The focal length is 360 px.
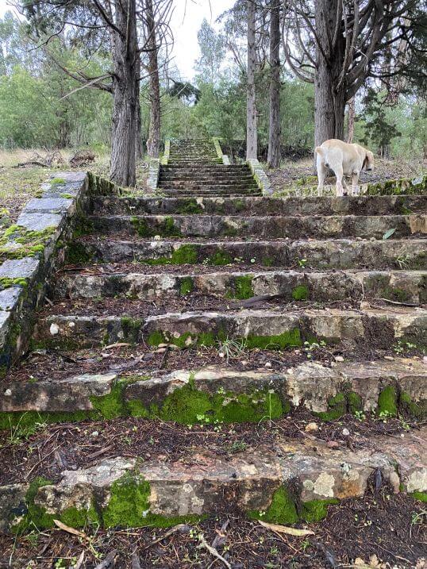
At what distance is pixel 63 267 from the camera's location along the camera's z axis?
8.50 ft

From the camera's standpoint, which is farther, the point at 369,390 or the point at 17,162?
the point at 17,162

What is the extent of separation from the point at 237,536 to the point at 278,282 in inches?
60.0

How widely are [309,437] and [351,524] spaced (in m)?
0.37

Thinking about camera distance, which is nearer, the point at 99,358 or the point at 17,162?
the point at 99,358

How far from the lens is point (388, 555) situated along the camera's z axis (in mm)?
1266

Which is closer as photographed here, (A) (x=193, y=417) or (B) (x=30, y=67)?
(A) (x=193, y=417)

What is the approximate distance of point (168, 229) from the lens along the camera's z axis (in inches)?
125

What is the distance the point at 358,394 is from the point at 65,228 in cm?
226

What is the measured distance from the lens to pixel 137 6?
23.9ft

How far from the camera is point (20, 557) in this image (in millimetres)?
1291

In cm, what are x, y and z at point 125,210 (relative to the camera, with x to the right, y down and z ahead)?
(-86, -72, 349)

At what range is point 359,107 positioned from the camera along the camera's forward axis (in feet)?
71.5

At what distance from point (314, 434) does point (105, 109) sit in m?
19.1

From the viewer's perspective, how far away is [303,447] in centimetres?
159

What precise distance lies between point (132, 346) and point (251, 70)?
14.4 metres

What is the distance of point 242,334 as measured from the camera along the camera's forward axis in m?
2.12

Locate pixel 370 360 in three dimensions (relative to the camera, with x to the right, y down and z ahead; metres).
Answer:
(0.85, 0.42, 1.96)

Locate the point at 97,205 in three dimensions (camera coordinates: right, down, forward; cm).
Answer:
(-111, -75, 343)

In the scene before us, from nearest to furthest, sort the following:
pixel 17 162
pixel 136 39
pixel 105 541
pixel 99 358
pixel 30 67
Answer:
pixel 105 541 → pixel 99 358 → pixel 136 39 → pixel 17 162 → pixel 30 67

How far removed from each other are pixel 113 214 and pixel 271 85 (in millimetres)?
11179

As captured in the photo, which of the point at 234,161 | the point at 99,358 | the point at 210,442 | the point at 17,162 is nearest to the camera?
the point at 210,442

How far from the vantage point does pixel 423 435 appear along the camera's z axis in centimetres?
165
